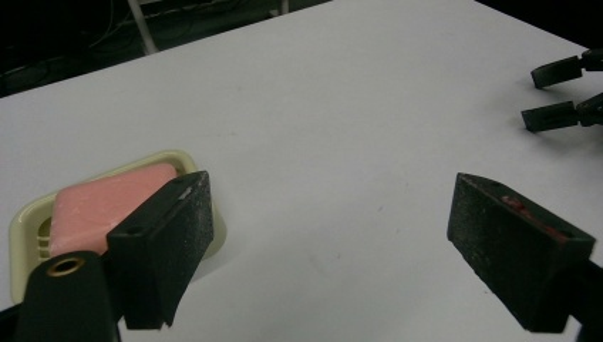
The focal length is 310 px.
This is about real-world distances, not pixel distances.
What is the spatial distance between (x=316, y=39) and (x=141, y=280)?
0.400 meters

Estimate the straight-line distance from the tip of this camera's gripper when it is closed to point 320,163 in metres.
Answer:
0.164

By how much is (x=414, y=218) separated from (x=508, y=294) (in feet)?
0.572

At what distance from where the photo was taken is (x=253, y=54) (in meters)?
0.382

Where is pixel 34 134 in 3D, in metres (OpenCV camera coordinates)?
(-0.253, -0.034, 0.291)

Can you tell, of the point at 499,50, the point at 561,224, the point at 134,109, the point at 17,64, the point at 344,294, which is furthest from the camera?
the point at 17,64

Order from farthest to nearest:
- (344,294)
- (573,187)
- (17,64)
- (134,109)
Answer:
(17,64) > (134,109) > (573,187) > (344,294)

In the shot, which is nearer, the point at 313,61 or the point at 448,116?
the point at 448,116

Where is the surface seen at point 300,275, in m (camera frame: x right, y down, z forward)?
(0.001, 0.073, 0.213)

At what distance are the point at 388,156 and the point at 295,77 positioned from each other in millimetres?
147

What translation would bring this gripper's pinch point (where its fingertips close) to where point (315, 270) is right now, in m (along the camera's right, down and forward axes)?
(0.000, 0.063, 0.103)

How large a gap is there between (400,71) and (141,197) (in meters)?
0.308

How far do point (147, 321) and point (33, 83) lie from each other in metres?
1.674

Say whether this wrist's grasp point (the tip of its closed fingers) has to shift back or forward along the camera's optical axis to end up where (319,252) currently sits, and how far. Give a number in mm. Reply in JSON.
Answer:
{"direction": "forward", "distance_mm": 111}

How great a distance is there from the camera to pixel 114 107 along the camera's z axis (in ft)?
1.041

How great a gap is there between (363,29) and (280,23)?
116 millimetres

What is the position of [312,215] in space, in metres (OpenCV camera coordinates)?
(0.010, 0.036, 0.243)

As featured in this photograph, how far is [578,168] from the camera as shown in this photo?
0.277 m

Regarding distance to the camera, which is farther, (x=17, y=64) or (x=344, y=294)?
(x=17, y=64)

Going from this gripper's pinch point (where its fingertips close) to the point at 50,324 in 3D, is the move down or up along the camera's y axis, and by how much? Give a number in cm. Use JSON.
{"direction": "down", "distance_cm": 1.7}

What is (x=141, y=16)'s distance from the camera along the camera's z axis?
124.6 cm

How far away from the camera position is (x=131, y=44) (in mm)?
1472

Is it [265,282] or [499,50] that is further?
[499,50]

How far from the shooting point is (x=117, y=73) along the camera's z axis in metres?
0.353

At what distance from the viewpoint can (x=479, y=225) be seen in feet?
0.268

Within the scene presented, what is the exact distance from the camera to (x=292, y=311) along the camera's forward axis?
0.652ft

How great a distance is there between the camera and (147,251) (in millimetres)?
62
